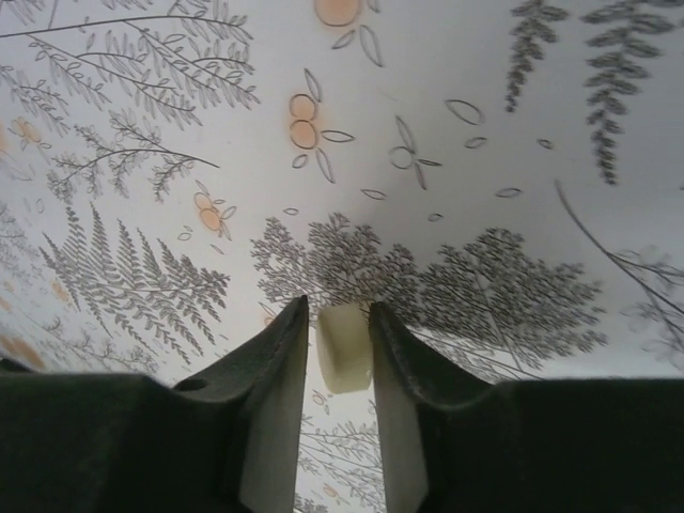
Is the pale yellowish bottle cap located at (343, 347) in excess of 24 cm from the lens?
Answer:
No.
Range to the spot at pixel (570, 108) (centimetres)? No need to be exact.
Answer:
Around 9 cm.
Estimate the distance between the camera and the spot at pixel (28, 221). Measure in centimetres. No need to be exact.
Answer:
Around 25 cm.
How far away does the spot at pixel (544, 368) sit from the point where this was shot (centimetres)? No need to be exact.
Answer:
Around 13 cm.
